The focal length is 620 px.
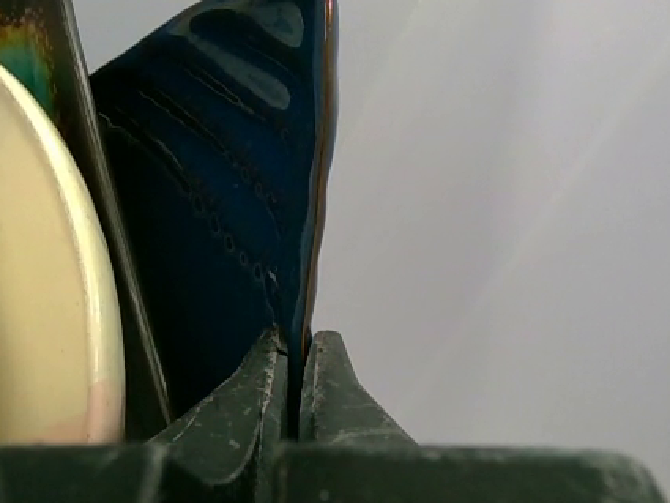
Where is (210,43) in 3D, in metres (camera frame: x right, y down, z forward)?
(-0.032, -0.053, 0.158)

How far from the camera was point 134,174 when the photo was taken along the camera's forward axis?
6.94 inches

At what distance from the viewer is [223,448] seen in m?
0.077

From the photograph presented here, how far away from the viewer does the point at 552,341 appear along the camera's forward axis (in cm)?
65.0

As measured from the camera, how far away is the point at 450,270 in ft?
2.298

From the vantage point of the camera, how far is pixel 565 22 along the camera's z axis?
0.634 metres

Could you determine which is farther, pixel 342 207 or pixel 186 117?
pixel 342 207

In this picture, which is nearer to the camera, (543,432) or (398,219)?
(543,432)

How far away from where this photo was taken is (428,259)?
712 millimetres

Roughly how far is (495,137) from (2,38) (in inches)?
22.40

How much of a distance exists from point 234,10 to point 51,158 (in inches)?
2.22

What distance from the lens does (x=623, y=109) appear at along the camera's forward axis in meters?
0.612

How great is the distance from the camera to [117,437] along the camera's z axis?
13.0cm

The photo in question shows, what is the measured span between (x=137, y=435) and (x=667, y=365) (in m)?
0.595

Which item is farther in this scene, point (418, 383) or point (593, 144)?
point (418, 383)

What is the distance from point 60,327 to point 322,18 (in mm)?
89

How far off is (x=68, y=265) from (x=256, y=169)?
0.050 metres

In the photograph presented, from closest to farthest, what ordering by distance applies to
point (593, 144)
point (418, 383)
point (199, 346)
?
point (199, 346) → point (593, 144) → point (418, 383)

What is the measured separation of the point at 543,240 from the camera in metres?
0.651

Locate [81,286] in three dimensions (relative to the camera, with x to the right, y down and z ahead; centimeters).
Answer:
(-5.5, 0.8, 13.3)

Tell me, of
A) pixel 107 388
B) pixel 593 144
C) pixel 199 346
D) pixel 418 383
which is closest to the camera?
pixel 107 388

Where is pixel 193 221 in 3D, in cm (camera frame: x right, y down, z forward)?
(-3.8, -0.8, 16.5)

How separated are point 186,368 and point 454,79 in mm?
595
